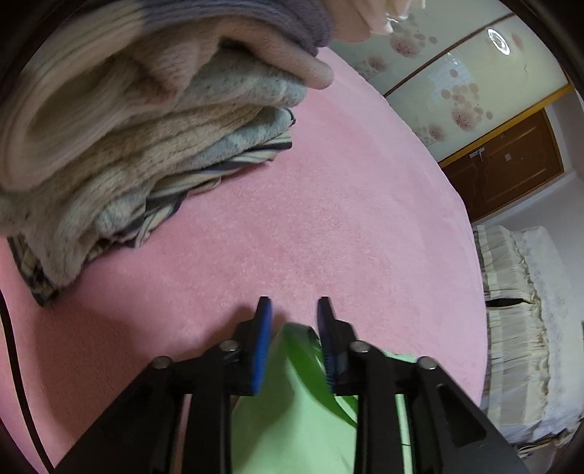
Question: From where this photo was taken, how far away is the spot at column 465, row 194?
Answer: 196.8 centimetres

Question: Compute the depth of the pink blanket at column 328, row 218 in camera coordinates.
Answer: 18.3 centimetres

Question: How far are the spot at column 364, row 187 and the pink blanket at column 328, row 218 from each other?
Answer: 9.3 centimetres

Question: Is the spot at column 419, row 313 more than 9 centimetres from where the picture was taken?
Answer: Yes

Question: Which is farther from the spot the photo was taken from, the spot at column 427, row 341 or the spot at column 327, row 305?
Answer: The spot at column 427, row 341

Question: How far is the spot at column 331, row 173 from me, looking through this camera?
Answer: 21.5 centimetres

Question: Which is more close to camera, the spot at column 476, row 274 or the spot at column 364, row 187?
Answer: The spot at column 364, row 187

